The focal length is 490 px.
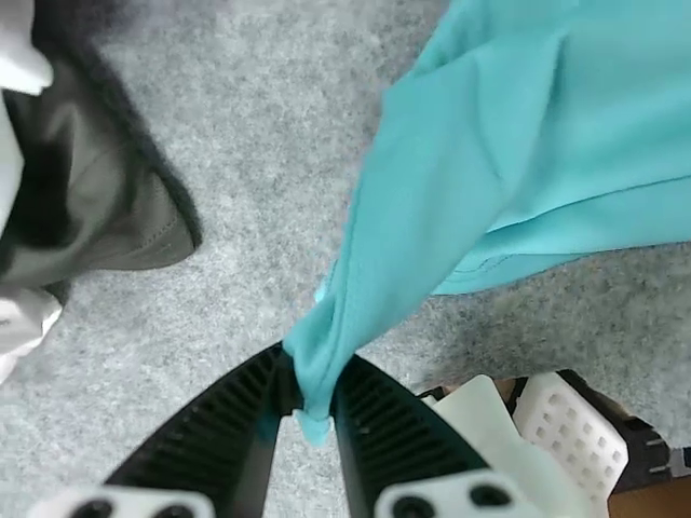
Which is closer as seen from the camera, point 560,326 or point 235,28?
point 235,28

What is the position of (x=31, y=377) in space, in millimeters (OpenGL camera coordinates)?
(-150, -60, -245)

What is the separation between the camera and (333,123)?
19.1 centimetres

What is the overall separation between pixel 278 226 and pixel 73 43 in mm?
102

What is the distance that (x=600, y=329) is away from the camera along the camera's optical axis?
8.47 inches

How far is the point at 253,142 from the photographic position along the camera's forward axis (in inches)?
7.67

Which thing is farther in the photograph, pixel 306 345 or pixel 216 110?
pixel 216 110

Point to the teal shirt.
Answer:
[507, 141]

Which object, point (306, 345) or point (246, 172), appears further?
point (246, 172)

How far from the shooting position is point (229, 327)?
0.741ft

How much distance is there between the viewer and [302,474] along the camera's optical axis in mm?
251

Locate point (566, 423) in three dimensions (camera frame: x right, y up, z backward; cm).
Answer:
(10.0, -7.2, -21.1)

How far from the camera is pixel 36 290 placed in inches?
8.15

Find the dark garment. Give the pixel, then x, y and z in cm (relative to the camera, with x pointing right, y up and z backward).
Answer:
[109, 206], at (-8.0, 1.7, -17.6)

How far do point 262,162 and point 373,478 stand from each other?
14.1cm

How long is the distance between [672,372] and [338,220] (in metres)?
0.166

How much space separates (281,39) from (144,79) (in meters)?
0.055

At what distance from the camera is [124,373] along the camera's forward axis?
0.240m

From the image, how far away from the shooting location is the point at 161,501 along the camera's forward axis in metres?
0.072
